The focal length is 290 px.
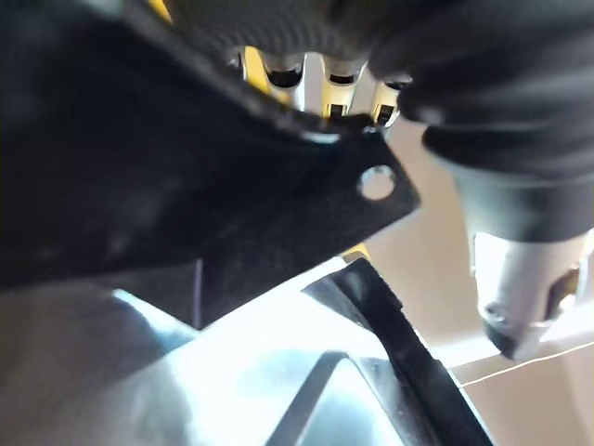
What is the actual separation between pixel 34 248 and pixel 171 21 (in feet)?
0.193

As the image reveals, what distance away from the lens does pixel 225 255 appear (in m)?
0.080

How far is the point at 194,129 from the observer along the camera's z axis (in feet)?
0.255

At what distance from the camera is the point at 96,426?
0.149 ft

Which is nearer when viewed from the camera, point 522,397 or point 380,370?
point 380,370

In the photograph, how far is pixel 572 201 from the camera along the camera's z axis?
5.9cm

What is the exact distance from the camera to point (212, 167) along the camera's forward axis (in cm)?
8.2

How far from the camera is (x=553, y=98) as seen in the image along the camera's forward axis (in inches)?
1.69

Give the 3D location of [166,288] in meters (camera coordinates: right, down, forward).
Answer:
(-0.035, 0.012, 0.074)

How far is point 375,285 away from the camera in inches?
4.17

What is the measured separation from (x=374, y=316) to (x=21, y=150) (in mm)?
105

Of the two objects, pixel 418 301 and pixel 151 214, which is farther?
pixel 418 301

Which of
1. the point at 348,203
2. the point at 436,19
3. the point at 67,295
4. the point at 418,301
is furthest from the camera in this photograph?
the point at 418,301

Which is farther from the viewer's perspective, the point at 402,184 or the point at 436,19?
the point at 402,184

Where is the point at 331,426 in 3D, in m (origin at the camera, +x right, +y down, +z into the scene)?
(0.006, 0.041, 0.065)

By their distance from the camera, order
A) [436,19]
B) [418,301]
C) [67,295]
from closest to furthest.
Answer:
[436,19] → [67,295] → [418,301]

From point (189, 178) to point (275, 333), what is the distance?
0.157ft

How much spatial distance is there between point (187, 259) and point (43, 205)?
0.110 feet

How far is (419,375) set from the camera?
3.86 inches

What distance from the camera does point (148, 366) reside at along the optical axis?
2.17 inches

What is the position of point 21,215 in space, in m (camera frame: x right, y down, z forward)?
(-0.063, -0.006, 0.065)

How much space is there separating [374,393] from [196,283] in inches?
2.26

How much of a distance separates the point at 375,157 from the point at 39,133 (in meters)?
0.083
